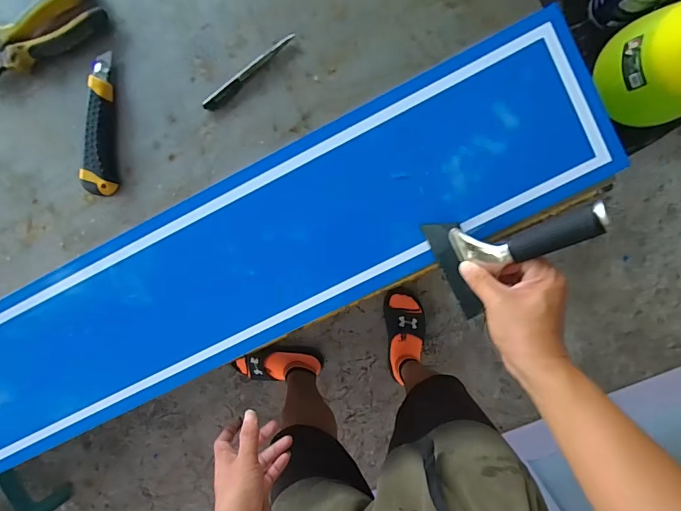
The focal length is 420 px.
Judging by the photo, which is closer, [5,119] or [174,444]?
[5,119]

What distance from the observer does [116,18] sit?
49.9cm

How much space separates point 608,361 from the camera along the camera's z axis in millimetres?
1261

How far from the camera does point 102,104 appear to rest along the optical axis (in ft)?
1.637

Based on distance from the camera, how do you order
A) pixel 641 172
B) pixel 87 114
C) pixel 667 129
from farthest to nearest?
pixel 641 172, pixel 667 129, pixel 87 114

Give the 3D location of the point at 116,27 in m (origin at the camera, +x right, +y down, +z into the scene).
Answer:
(-0.263, -0.265, 0.500)

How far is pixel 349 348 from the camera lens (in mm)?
1281

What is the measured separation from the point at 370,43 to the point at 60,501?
1602 millimetres

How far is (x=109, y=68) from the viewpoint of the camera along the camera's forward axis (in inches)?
19.77

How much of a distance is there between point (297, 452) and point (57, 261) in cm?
48.6

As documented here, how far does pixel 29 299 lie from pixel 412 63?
0.557 metres

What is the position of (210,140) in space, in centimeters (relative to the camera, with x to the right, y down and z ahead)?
(-15.8, -13.8, 51.4)

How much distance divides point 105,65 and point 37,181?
6.48 inches

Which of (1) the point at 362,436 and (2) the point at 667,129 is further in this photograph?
(1) the point at 362,436

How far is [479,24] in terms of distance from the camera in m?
0.499

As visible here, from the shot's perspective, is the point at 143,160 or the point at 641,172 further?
the point at 641,172

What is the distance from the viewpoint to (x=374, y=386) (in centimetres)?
128.3

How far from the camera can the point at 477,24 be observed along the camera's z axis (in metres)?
0.499

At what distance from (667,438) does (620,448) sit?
1.226 m

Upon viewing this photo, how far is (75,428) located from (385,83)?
1.927 ft

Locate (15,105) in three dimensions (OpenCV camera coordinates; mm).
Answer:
(-396, -181, 509)

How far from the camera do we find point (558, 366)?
37.9 centimetres

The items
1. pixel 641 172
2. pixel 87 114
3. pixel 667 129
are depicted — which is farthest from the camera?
pixel 641 172
